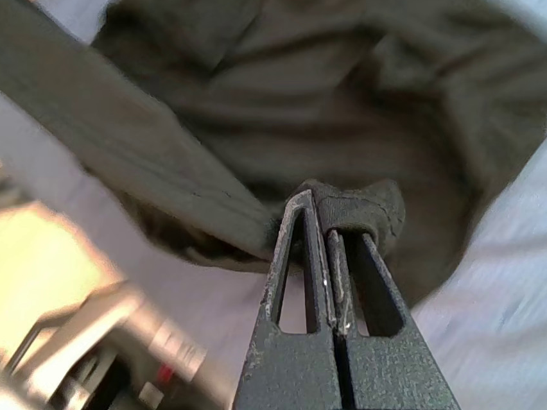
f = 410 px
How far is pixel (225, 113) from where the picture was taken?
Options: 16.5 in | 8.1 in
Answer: 16.5 in
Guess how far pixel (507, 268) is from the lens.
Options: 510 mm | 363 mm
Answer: 363 mm
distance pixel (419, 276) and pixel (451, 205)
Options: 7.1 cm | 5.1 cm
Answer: 7.1 cm
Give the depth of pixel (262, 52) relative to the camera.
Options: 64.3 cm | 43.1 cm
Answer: 43.1 cm
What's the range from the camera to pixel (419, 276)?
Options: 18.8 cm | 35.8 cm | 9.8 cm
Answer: 35.8 cm
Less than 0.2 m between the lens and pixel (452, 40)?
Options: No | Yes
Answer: No
